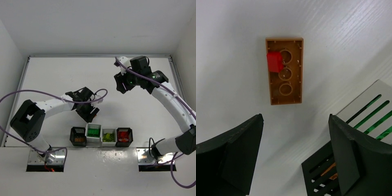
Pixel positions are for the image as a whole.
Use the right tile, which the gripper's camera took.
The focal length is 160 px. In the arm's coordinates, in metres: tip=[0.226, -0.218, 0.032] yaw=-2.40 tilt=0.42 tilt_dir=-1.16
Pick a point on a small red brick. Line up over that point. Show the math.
Small red brick: pixel (274, 62)
Going straight down, the gripper lands at: (292, 101)
Offset right in the picture ≈ -0.016 m
Offset up in the picture ≈ 0.050 m
Picture right, in the arm's axes = (cos(yaw), sin(yaw)) = (cos(-2.40), sin(-2.40)) = (-0.737, -0.675)
Picture up, in the arm's axes = (-sin(yaw), cos(yaw)) = (0.675, -0.737)
Move = offset right · picture right + offset up · picture up = -0.016 · (-0.737, -0.675) + 0.050 · (0.675, -0.737) = (0.046, -0.026) m
Goal = tip + move = (0.226, -0.218) + (0.046, -0.026) = (0.272, -0.244) m
Distance to move = √(0.046² + (-0.026)²) = 0.053 m
Lined up already (within 0.02 m)? 0.053 ≥ 0.02, so no
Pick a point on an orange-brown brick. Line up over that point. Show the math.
Orange-brown brick: pixel (286, 77)
Going straight down, the gripper lands at: (292, 101)
Offset right in the picture ≈ -0.006 m
Offset up in the picture ≈ 0.032 m
Picture right, in the arm's axes = (cos(yaw), sin(yaw)) = (cos(-2.40), sin(-2.40)) = (-0.737, -0.675)
Picture up, in the arm's axes = (-sin(yaw), cos(yaw)) = (0.675, -0.737)
Move = offset right · picture right + offset up · picture up = -0.006 · (-0.737, -0.675) + 0.032 · (0.675, -0.737) = (0.026, -0.020) m
Goal = tip + move = (0.226, -0.218) + (0.026, -0.020) = (0.252, -0.238) m
Distance to move = √(0.026² + (-0.020)²) = 0.033 m
Lined up already (within 0.02 m)? 0.033 ≥ 0.02, so no
